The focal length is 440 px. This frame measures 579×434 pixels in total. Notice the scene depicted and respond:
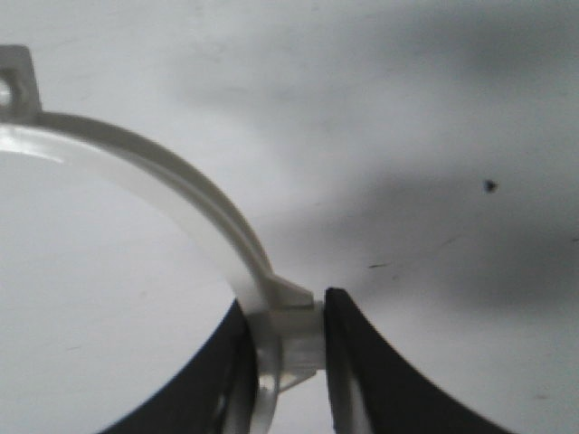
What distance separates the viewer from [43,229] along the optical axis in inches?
8.06

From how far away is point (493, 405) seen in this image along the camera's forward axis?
0.205 m

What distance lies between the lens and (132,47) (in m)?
0.181

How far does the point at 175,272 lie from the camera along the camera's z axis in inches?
8.03

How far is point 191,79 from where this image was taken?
0.597ft

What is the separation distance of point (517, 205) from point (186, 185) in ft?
0.474

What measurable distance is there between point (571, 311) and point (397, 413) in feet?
0.541

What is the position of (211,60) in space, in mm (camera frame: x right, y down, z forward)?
(-30, -59, 179)

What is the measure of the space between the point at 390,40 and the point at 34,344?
216 mm

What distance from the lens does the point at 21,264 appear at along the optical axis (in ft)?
0.690

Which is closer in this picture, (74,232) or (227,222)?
(227,222)

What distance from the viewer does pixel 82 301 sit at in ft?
0.697

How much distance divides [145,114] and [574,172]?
17.5 centimetres

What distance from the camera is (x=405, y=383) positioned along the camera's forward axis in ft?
0.237

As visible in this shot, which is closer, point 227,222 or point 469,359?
point 227,222

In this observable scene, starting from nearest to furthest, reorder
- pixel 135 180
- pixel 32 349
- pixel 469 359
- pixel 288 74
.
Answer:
pixel 135 180 < pixel 288 74 < pixel 469 359 < pixel 32 349

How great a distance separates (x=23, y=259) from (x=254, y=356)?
0.172 meters

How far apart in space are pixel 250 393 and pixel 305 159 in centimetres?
12.6

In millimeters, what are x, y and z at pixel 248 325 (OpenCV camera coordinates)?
(-8, 26, 96)

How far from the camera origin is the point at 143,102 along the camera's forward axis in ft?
0.611

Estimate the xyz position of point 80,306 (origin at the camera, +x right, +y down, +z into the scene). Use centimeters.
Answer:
(-9.8, 4.8, 21.3)

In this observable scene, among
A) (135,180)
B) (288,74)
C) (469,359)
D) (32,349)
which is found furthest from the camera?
(32,349)

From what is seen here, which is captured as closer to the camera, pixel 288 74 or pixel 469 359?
pixel 288 74
